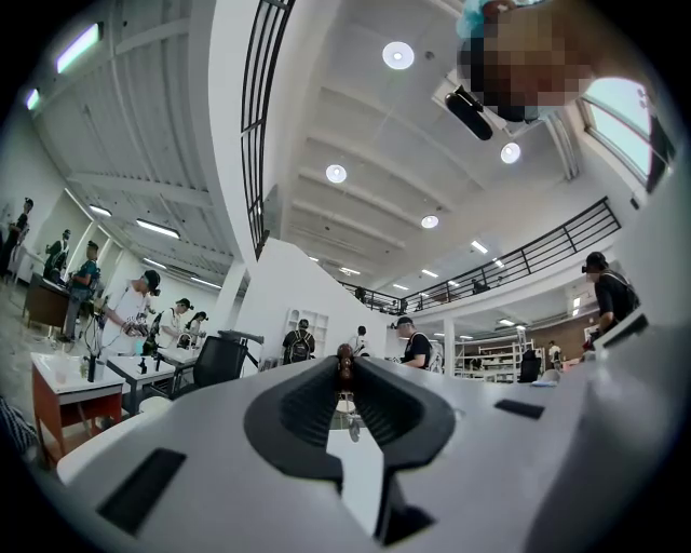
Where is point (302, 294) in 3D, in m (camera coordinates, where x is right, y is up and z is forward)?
(-1.119, -0.480, 4.298)

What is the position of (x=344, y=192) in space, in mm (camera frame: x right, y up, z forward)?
(20, 3313, 6030)

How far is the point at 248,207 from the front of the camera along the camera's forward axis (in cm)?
282.9

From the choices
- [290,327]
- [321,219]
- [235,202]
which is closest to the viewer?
[235,202]

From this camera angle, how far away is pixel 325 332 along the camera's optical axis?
409.8 centimetres

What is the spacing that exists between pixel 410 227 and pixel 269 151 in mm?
6501

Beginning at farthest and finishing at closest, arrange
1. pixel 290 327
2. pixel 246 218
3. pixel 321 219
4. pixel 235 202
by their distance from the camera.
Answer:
pixel 321 219 → pixel 290 327 → pixel 246 218 → pixel 235 202

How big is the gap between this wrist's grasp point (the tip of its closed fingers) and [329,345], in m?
4.30

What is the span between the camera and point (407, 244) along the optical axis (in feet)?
26.91

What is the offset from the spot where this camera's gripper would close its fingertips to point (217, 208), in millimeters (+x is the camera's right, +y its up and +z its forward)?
(-1646, 928, 1600)

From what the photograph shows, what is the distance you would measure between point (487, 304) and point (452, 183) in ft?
13.96

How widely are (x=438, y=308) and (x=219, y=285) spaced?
7.94 metres

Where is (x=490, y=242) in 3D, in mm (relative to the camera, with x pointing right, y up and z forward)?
(6619, 1546, 5863)

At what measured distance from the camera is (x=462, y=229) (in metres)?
5.42

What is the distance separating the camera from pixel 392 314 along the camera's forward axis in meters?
7.76

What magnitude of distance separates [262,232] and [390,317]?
6.13m

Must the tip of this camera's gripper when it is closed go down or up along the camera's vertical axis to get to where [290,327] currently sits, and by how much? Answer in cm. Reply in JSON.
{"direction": "down", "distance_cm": 120.4}

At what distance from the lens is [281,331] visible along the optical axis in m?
3.74

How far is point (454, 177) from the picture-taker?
4.53m

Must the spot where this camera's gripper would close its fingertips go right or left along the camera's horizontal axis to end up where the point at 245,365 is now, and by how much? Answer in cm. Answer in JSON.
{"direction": "left", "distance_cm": 155.7}

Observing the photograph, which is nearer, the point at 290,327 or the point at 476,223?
the point at 290,327

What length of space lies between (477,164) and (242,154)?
20.698 ft

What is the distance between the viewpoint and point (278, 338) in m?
3.64

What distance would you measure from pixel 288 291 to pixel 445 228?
21.527 ft

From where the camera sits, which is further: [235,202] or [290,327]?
[290,327]

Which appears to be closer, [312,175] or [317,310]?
[317,310]

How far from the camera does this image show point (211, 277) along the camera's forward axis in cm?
485.8
